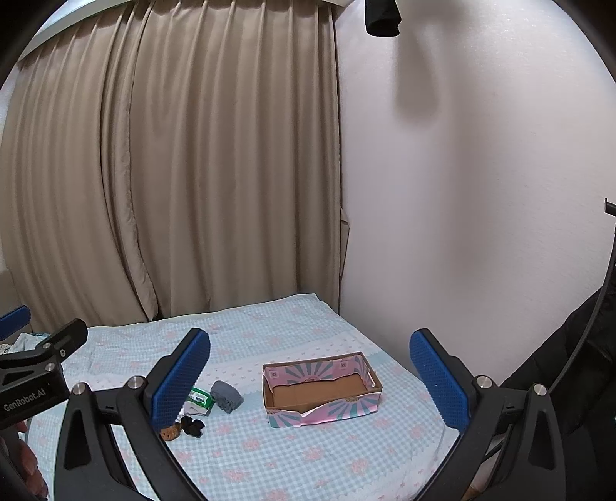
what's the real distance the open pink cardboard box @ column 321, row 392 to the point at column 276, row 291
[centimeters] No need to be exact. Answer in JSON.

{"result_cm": 76}

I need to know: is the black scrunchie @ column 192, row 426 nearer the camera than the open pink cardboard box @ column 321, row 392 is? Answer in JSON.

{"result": true}

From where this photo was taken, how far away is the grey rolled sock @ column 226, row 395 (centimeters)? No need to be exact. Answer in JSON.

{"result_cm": 63}

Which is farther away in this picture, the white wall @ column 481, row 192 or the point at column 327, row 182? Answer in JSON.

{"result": "point at column 327, row 182"}

